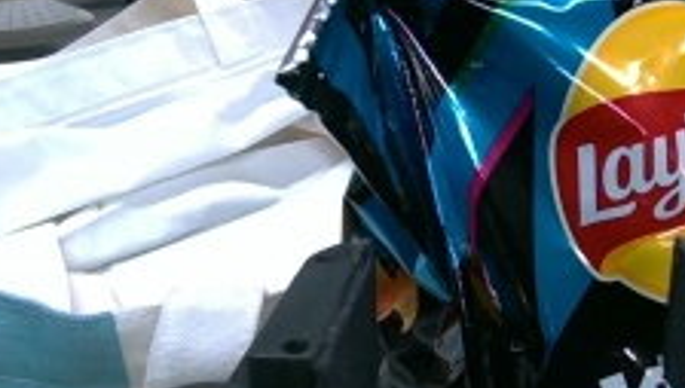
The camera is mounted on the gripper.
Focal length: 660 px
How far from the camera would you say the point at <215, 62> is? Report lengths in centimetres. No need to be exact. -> 37
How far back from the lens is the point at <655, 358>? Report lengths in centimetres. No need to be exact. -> 10
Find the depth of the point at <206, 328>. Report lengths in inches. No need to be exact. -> 7
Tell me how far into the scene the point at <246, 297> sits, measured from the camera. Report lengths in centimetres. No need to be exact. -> 18
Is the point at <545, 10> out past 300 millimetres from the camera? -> No
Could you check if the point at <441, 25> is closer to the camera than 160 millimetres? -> Yes
